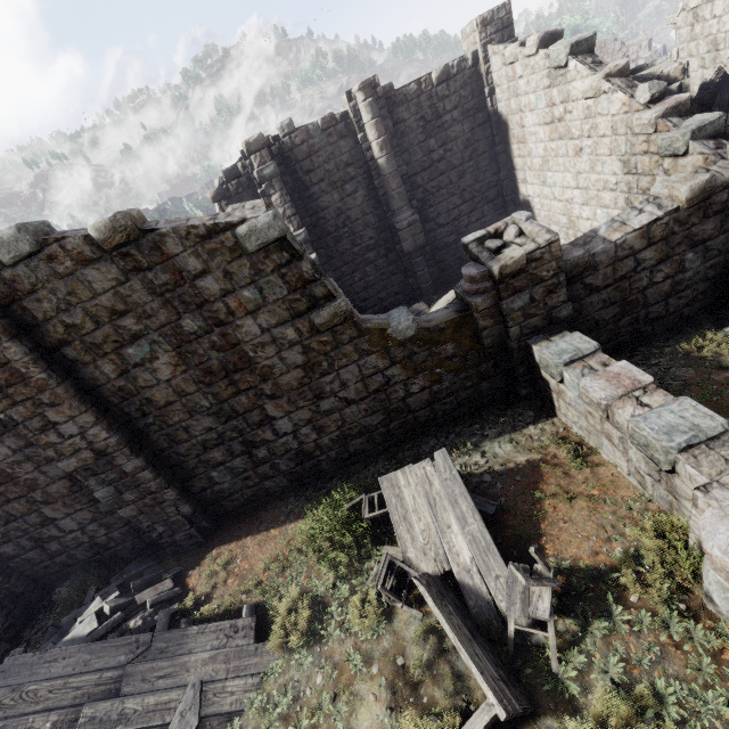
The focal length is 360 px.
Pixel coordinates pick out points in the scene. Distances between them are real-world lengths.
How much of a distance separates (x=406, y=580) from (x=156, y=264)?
22.1 ft

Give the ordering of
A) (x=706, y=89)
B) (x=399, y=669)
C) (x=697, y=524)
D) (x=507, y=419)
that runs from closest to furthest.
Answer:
(x=697, y=524)
(x=399, y=669)
(x=507, y=419)
(x=706, y=89)

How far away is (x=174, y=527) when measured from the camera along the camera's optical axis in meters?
8.51

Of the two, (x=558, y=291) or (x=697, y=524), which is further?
(x=558, y=291)

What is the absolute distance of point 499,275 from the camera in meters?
6.83

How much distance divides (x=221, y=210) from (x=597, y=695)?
53.3 ft

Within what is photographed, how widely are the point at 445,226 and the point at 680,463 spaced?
13464 millimetres

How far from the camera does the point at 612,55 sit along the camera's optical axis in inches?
1076

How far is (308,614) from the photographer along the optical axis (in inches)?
241

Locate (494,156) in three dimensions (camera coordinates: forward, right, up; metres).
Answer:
(14.82, 5.30, 8.45)

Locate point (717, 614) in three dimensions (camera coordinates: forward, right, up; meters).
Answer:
(4.25, 4.11, -2.91)

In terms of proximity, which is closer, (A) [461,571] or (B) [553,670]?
(B) [553,670]

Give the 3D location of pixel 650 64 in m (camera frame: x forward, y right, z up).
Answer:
(13.43, 10.55, 11.06)

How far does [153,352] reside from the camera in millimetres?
6898

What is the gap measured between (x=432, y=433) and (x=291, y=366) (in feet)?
12.4

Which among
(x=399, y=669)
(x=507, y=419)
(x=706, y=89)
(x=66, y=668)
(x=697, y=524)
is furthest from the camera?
(x=706, y=89)

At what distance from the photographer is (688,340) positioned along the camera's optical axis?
8.05 meters

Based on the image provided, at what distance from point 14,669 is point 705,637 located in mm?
9683

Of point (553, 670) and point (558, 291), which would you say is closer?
point (553, 670)

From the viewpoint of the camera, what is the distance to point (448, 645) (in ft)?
16.6

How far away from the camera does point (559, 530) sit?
576 centimetres

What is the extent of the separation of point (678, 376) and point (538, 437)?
3050 millimetres

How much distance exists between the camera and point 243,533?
336 inches
